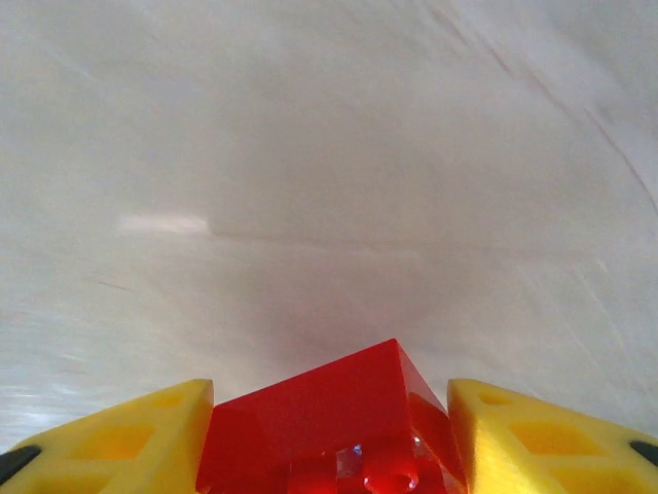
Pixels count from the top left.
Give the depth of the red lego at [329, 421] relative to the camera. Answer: Roughly 8 centimetres from the viewpoint.
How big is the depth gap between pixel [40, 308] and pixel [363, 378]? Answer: Roughly 3 centimetres.
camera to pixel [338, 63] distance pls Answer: Pixel [338, 63] sits about 8 centimetres away.
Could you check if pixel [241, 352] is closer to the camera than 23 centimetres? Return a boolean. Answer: true
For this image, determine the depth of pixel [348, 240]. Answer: Somewhere near 10 centimetres.
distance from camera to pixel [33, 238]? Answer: Somewhere near 10 centimetres.
